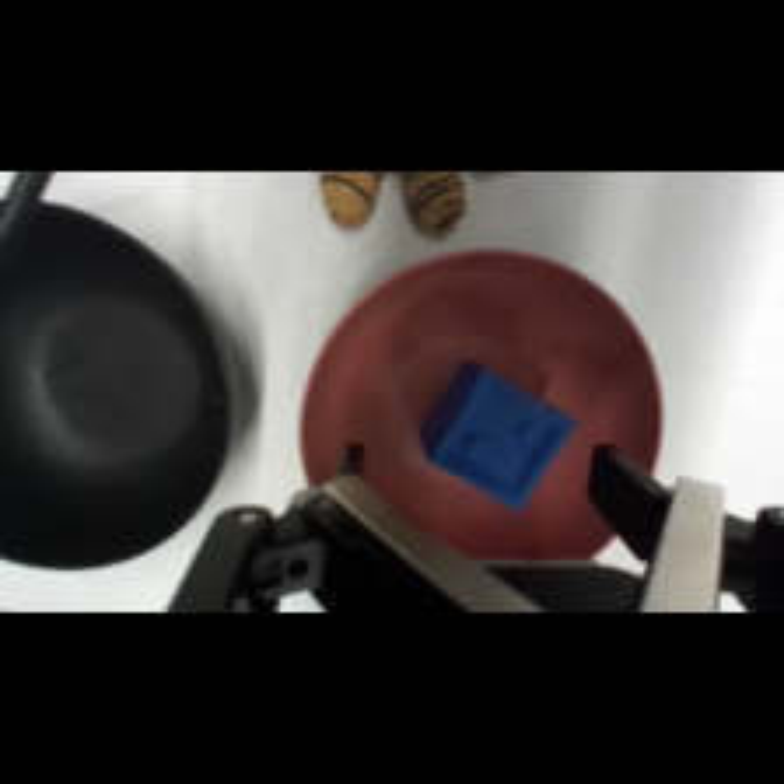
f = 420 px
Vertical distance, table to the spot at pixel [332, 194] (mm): 17
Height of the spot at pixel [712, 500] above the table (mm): 156
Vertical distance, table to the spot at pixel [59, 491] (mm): 16
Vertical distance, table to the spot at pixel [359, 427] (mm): 16
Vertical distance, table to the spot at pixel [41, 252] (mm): 29
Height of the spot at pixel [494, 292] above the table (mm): 20
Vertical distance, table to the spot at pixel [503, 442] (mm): 53
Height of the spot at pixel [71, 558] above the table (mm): 46
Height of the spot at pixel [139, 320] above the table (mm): 0
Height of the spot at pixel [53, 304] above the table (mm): 0
